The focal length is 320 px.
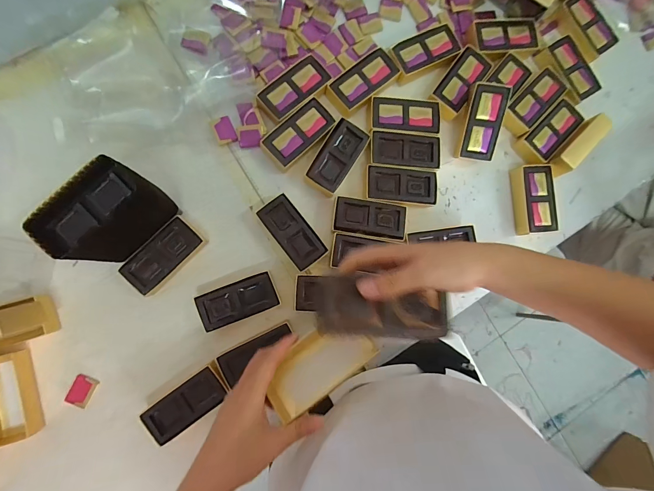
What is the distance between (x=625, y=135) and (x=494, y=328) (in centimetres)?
90.6

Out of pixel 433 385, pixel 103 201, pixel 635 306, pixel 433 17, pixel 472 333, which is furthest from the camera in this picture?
pixel 472 333

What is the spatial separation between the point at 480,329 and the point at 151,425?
1217 mm

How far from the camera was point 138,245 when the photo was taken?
437mm

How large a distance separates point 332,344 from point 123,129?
44.8 centimetres

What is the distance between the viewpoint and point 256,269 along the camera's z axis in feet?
1.607

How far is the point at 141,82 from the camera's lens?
19.36 inches

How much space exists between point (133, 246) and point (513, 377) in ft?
4.701

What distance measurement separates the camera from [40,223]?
34.1 centimetres

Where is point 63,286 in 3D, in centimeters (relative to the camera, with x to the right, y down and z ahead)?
(-38.4, 6.0, 46.3)

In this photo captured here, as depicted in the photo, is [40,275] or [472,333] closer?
[40,275]

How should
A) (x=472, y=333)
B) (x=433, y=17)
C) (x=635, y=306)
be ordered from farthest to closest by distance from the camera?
1. (x=472, y=333)
2. (x=433, y=17)
3. (x=635, y=306)

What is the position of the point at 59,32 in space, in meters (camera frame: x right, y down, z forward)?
(-0.405, -0.323, 0.482)

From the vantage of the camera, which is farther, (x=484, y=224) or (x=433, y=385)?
(x=484, y=224)

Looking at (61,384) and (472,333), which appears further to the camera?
(472,333)

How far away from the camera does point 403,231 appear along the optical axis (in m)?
0.497

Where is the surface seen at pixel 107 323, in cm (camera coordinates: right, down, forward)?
(-31.9, 11.4, 46.3)

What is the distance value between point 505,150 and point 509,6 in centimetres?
25.5

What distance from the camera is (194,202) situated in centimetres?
49.5

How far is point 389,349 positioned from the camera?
0.509 m

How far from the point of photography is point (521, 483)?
182mm

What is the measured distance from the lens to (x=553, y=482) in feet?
0.576

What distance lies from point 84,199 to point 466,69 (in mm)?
587
